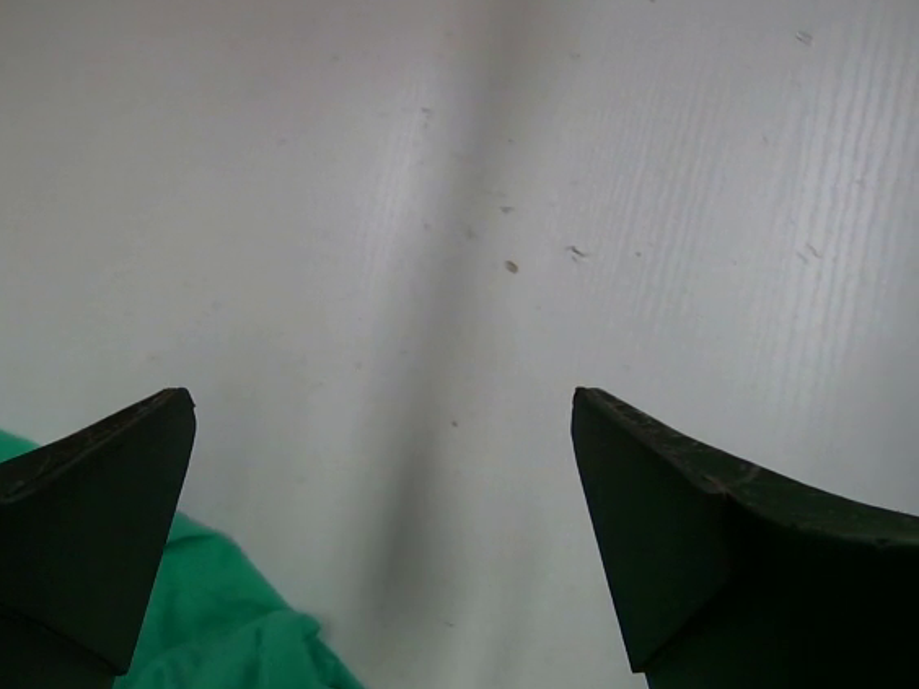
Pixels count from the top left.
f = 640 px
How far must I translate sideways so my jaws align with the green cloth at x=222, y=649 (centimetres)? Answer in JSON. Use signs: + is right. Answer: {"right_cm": -6.8}
